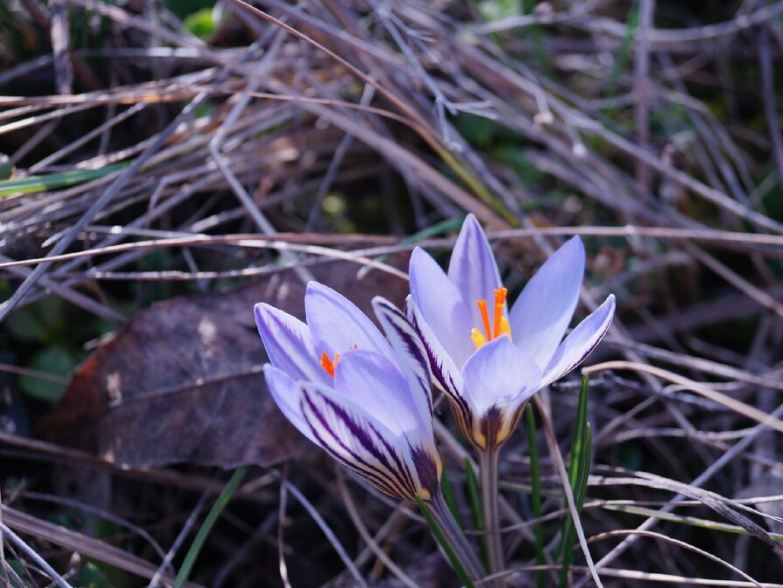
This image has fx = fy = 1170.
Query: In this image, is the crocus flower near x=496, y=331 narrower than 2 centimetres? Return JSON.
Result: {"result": false}
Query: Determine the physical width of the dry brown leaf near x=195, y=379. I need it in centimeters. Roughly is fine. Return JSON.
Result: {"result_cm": 3}
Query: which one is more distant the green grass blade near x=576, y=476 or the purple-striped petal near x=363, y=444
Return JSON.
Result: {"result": "green grass blade"}
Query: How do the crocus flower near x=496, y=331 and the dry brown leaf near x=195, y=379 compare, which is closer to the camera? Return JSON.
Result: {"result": "crocus flower"}
